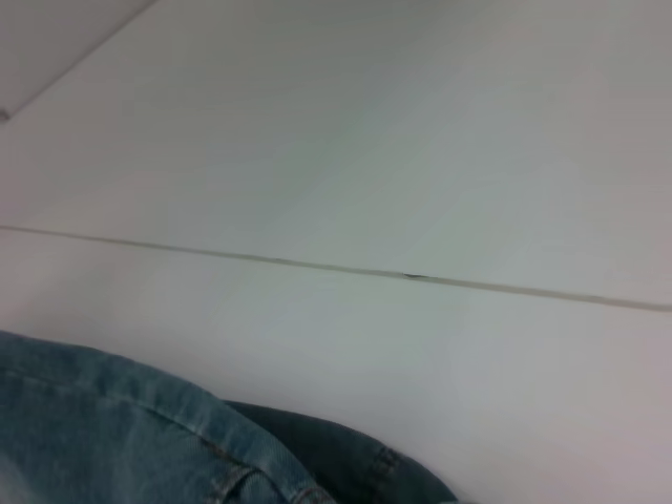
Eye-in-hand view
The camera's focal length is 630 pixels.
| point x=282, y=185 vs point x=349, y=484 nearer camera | point x=349, y=484 |
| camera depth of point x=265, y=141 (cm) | 64 |
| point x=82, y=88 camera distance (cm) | 91 |
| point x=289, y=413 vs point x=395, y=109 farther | point x=395, y=109 |
